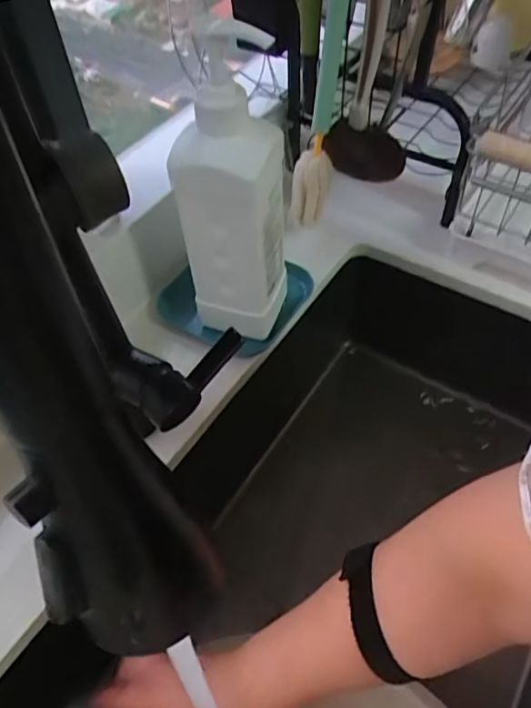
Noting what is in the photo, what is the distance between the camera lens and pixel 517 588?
0.304 meters

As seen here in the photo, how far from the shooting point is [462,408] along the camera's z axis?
0.736 m

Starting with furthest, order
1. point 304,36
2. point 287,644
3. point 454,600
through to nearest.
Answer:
point 304,36 > point 287,644 > point 454,600

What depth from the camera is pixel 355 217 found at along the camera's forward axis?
2.226 ft

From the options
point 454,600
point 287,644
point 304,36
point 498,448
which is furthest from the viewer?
point 498,448

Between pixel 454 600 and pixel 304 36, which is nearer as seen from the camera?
pixel 454 600

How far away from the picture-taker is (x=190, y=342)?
1.911 feet

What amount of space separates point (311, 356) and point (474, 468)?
11.19 inches

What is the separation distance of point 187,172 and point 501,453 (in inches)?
20.50

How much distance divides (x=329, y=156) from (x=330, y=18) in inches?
4.98

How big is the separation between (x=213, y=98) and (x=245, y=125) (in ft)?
0.100

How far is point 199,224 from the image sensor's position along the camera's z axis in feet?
1.527

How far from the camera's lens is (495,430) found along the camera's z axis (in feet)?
2.308

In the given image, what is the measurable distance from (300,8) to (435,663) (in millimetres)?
539

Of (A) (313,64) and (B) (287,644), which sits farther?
(A) (313,64)

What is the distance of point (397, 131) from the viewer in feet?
2.361

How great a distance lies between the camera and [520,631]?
318 millimetres

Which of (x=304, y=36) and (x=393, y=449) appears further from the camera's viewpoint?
(x=393, y=449)

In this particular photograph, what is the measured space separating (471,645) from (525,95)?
0.655 meters

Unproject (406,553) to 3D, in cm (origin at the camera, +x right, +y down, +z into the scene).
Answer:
(8.4, 11.9, 32.7)

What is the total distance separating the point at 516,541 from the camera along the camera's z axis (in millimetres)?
300

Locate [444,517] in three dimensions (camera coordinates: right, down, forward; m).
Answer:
(0.108, 0.099, 0.332)

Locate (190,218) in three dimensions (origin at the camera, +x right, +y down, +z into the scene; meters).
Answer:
(-0.063, -0.114, 0.464)
